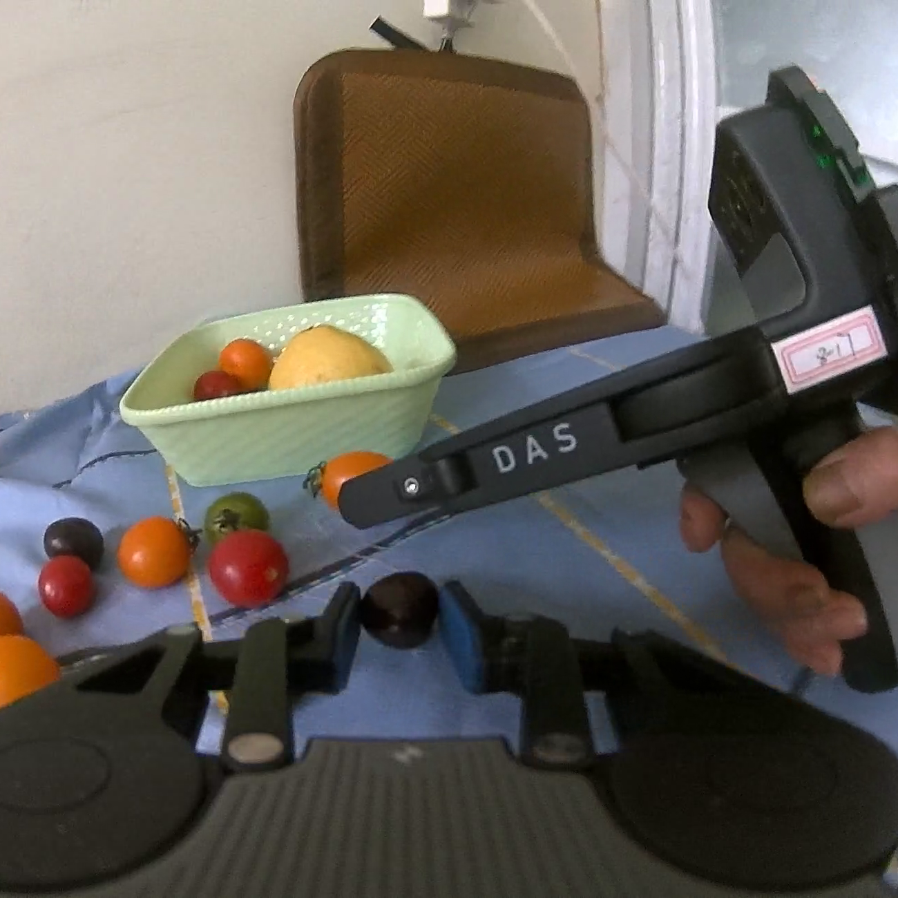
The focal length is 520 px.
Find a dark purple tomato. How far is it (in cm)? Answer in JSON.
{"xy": [400, 610], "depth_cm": 14.2}
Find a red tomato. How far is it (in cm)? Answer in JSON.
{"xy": [248, 568], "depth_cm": 17.1}
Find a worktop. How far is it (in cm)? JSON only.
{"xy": [533, 553], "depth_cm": 20.1}
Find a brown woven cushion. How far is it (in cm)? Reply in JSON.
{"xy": [464, 194], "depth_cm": 43.4}
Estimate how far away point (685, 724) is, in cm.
5.9
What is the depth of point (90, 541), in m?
0.196
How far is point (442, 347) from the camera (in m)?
0.257
